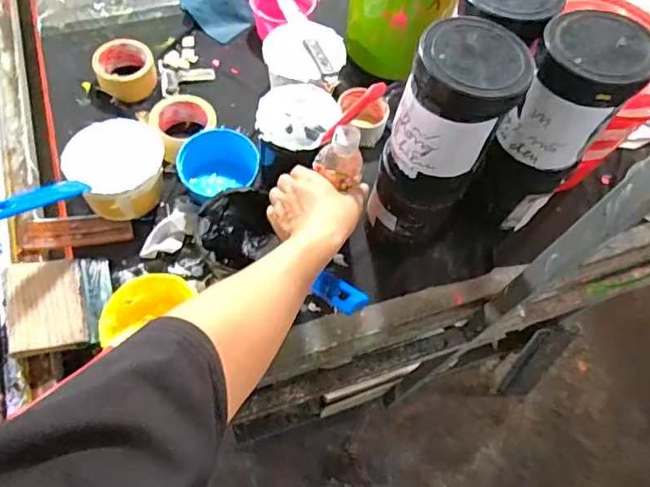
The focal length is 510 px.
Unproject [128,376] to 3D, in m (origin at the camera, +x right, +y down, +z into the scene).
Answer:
(-0.106, 0.072, 0.274)

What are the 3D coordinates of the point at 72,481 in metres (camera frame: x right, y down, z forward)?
(-0.111, 0.105, 0.222)

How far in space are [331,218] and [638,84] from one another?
0.32m

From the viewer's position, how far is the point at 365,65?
0.92 meters

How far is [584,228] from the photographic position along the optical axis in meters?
0.52

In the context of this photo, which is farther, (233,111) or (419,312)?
(233,111)

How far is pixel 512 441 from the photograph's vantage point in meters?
1.53

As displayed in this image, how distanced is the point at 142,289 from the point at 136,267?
99 mm

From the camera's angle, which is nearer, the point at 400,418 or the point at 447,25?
the point at 447,25

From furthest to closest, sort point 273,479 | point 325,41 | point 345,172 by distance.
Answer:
point 273,479 > point 325,41 > point 345,172

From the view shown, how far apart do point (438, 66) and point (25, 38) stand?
90.4cm

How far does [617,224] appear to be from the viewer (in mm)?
482

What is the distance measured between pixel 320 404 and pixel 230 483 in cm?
34.7

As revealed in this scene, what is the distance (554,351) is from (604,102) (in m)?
0.99

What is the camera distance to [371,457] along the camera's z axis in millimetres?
1427

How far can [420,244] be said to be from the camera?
738 mm

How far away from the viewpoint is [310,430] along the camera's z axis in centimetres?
142.9

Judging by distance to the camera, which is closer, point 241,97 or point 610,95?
point 610,95

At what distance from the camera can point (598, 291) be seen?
895mm

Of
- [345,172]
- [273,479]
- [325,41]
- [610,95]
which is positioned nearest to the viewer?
[610,95]

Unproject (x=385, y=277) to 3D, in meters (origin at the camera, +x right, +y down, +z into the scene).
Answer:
(0.087, 0.050, 0.743)

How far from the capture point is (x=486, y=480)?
1363 millimetres

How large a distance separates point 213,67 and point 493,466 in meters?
1.21
